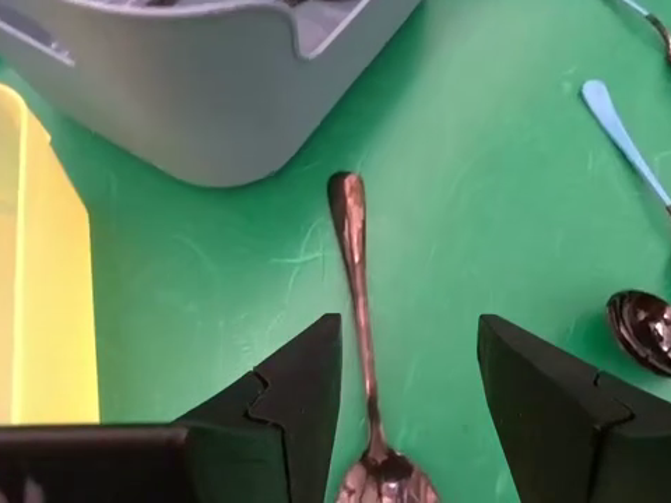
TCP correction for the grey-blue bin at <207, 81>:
left by 2.3 inches, then up by 2.3 inches
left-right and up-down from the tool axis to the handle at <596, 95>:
right by 5.2 inches, then up by 2.1 inches
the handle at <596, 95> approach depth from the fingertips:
8.1 inches
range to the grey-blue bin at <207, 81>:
5.4 inches
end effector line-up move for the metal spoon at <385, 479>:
left by 0.2 inches, then down by 3.5 inches
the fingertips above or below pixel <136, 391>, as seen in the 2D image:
above
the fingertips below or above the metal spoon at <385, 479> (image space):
above
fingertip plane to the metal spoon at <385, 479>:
1.6 inches
